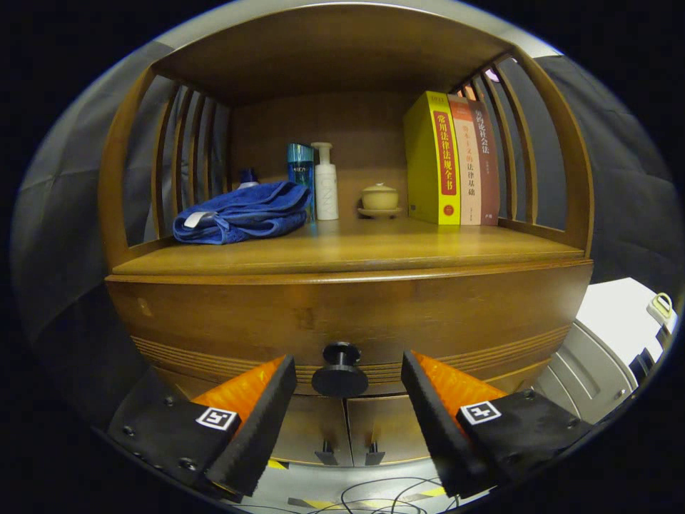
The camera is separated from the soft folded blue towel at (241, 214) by 24.4 centimeters.
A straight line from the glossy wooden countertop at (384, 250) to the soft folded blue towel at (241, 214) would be 16.6 centimeters long.
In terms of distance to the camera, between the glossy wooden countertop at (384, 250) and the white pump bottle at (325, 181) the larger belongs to the white pump bottle.
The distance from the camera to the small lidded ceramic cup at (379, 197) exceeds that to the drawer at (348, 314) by 24.5 centimeters.
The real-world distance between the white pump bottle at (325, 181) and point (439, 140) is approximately 23.4 centimeters.
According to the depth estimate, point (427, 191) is 36.8 centimeters from the camera.
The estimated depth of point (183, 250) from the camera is 24.5 centimeters.
